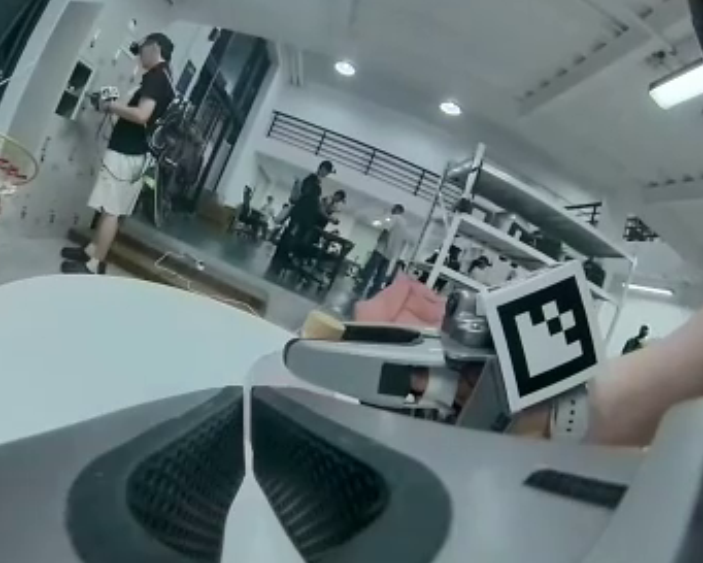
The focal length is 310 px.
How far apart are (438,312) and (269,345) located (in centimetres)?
193.9

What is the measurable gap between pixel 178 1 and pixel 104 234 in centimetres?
288.6

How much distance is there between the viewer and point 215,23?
7.862 feet

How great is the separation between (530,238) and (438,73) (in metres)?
1.748

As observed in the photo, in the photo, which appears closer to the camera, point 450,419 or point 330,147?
point 450,419

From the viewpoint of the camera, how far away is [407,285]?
241.3cm

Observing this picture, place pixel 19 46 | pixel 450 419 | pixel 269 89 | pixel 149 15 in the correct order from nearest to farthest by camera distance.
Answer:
pixel 450 419 < pixel 19 46 < pixel 149 15 < pixel 269 89

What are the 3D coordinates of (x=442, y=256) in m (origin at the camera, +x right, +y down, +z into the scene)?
(0.676, -0.174, 2.405)

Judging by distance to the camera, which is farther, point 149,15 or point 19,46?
point 149,15

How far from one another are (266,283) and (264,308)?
11.63 inches

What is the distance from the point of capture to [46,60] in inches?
44.72

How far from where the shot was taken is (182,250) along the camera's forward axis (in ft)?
8.747

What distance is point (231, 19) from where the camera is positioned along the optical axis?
7.884 ft

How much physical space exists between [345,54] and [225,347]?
318.1 cm

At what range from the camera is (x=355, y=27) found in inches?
100.11

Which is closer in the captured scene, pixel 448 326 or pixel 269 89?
pixel 448 326

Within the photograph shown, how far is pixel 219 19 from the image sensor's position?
2385 millimetres

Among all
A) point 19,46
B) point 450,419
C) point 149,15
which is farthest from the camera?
point 149,15

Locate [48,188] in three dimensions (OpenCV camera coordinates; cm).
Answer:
(-213.5, -63.5, 146.7)

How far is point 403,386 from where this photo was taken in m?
0.197

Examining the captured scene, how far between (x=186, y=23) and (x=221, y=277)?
321.0 centimetres

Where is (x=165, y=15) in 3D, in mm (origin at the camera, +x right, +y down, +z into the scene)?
(-1813, -2934, 2233)

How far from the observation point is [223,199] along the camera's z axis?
169.61 inches
